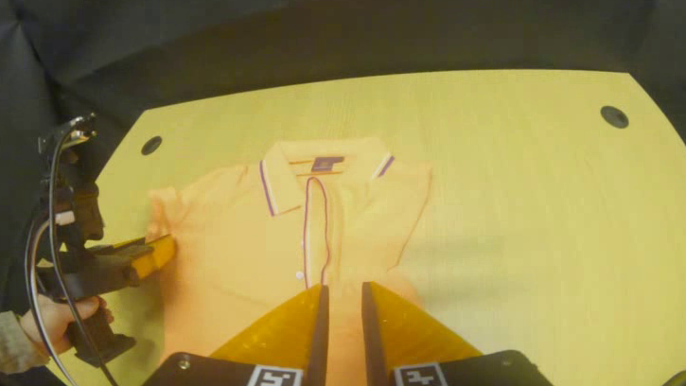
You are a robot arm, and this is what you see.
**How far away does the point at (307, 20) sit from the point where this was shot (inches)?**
16.1 inches.

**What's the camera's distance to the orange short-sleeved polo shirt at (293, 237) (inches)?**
12.9 inches.

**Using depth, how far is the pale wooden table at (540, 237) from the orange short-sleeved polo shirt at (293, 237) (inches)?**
10.4 inches.

